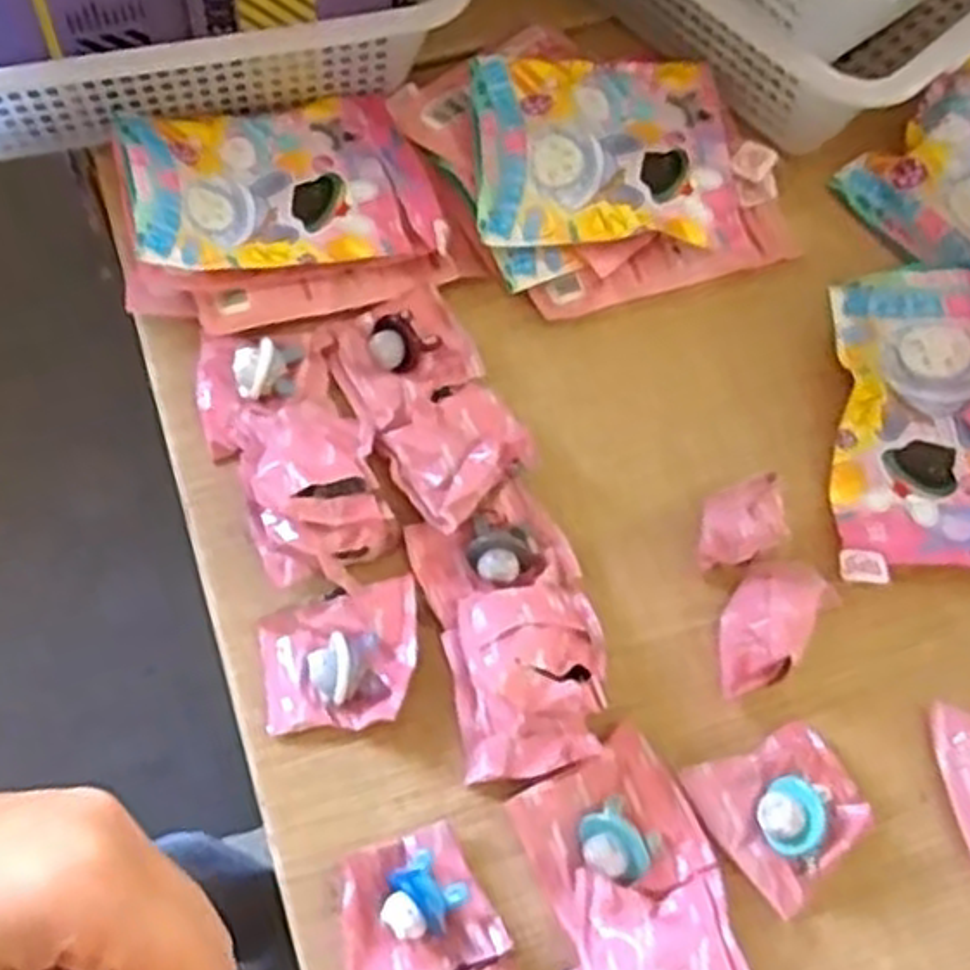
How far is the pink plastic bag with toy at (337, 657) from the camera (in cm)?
56.7
